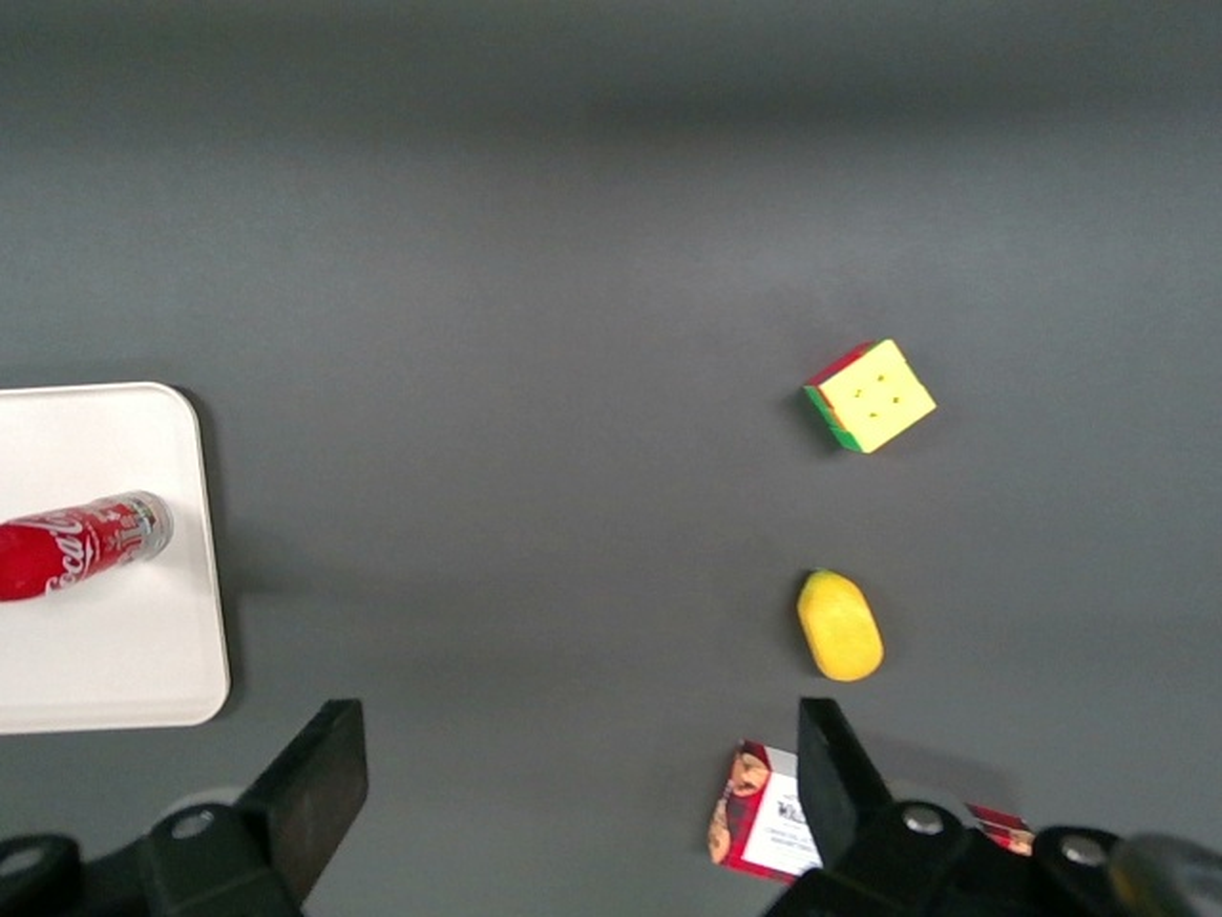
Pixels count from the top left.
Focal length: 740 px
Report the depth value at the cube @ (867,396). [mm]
about 490 millimetres
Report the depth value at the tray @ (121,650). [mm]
about 570 millimetres
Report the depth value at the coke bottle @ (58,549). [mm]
about 448 millimetres
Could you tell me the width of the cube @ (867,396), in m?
about 0.062 metres
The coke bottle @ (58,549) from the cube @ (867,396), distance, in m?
about 0.522 metres
